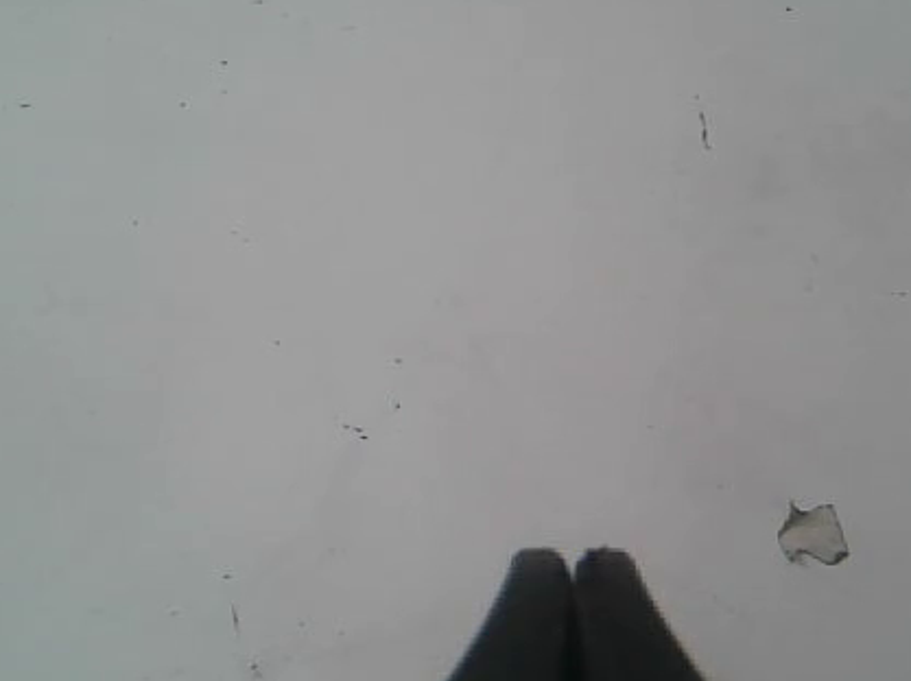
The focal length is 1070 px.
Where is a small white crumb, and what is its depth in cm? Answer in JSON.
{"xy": [813, 535], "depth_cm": 30.8}
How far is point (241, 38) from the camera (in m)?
0.444
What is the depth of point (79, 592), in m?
0.265
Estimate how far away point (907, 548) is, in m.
0.309
